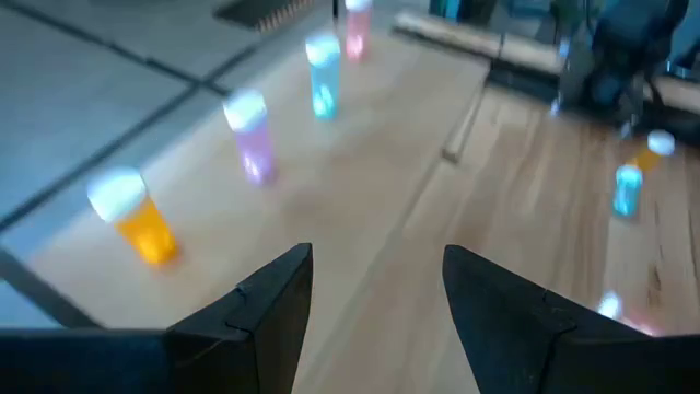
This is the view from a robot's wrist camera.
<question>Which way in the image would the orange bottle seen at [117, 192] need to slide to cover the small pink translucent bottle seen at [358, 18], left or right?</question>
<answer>right</answer>
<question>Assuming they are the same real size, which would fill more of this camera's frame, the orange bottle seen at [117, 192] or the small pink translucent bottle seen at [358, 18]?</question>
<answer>the orange bottle</answer>
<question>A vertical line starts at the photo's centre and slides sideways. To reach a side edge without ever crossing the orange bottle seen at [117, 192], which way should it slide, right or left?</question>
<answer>right</answer>
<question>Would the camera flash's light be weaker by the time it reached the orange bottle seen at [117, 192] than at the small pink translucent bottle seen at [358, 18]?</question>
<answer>no</answer>
